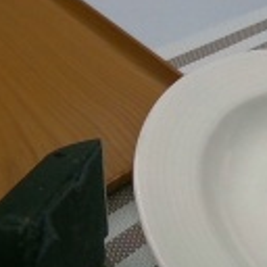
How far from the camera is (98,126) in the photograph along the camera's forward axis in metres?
0.256

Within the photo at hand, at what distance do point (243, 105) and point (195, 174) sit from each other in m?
0.060

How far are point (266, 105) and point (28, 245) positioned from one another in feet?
0.658

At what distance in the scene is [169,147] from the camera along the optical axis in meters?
0.205

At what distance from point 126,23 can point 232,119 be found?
143 mm

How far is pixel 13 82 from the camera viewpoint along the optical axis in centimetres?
27.8

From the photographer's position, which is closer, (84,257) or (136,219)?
(84,257)

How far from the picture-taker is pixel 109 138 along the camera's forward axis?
0.817 feet

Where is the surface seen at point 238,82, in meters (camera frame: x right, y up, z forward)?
(0.058, 0.028, 0.246)

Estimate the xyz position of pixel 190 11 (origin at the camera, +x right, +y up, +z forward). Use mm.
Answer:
(47, 98, 363)

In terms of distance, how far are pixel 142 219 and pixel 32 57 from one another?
0.160 meters

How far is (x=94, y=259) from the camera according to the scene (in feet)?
0.292

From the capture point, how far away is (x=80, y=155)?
90mm

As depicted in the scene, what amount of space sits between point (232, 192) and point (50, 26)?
181 mm

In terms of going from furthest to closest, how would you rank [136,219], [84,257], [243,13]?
[243,13], [136,219], [84,257]

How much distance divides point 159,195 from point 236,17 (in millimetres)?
226

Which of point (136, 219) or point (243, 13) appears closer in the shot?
point (136, 219)

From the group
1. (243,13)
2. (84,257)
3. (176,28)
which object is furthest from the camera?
(243,13)

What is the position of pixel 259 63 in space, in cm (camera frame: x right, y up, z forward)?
(7.4, 4.1, 25.7)

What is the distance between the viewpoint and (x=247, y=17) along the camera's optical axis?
0.362 meters

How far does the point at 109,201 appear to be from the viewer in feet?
0.730

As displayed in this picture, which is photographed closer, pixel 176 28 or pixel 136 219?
pixel 136 219

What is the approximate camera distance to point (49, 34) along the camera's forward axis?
1.039 feet
